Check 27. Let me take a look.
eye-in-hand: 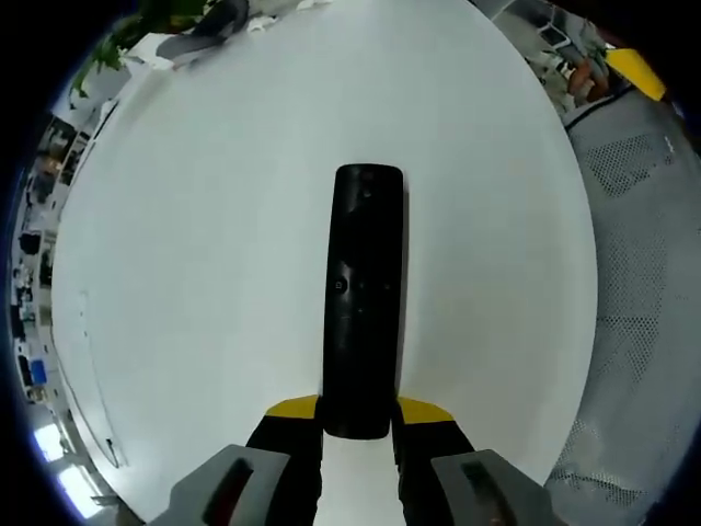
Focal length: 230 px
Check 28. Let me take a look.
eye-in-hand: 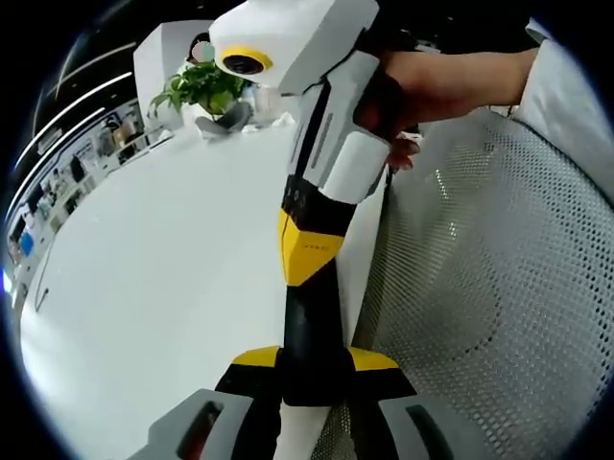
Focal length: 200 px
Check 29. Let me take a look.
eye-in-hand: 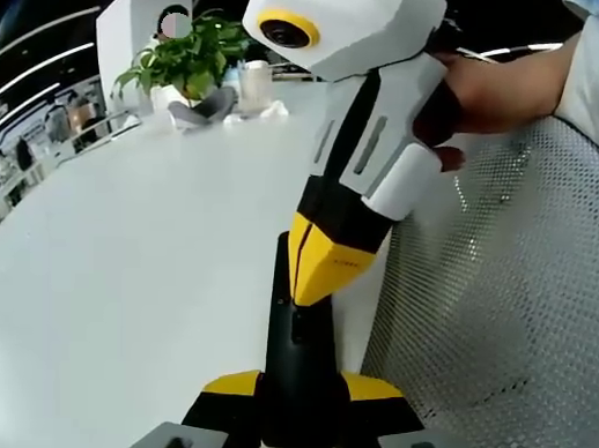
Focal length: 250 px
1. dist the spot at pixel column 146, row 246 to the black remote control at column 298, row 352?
Roughly 18.6 centimetres.
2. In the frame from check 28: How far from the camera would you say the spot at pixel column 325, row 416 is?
Roughly 9.4 centimetres.
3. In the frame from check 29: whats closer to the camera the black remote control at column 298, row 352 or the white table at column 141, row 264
The nearer one is the black remote control.
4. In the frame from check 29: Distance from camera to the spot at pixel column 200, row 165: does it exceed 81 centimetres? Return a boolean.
False
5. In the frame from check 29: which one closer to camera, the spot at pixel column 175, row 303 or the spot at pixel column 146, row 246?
The spot at pixel column 175, row 303 sits closer.
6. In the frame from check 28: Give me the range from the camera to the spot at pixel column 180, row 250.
The spot at pixel column 180, row 250 sits about 18.8 centimetres away.
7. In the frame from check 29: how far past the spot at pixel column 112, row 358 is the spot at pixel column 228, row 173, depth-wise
That's about 19.6 centimetres.
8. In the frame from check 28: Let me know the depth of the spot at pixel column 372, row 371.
Depth: 7.4 centimetres.
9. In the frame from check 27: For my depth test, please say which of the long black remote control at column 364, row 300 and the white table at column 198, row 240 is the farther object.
The farther one is the white table.
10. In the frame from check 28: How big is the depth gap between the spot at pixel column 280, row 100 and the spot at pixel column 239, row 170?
Roughly 16.2 centimetres farther from the camera.
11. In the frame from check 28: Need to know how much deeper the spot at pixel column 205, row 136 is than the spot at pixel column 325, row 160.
Looks like 39.9 centimetres.
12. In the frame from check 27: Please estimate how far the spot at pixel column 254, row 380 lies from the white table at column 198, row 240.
I'd say 10.2 centimetres.
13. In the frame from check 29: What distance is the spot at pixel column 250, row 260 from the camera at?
Approximately 19.1 centimetres.
